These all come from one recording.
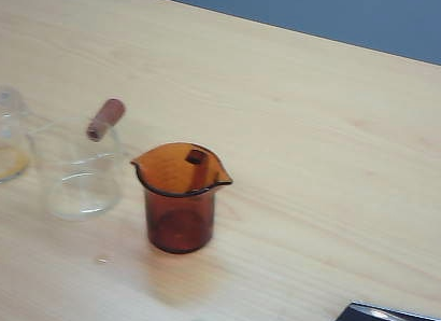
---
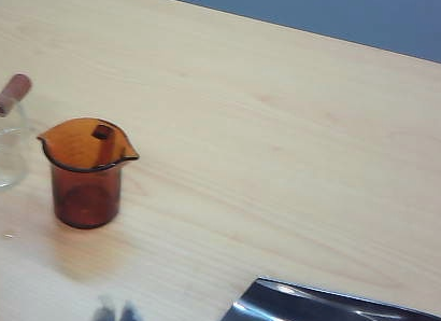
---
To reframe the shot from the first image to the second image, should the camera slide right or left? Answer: right
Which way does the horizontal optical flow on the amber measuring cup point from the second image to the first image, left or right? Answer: right
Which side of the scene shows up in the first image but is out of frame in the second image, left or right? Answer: left
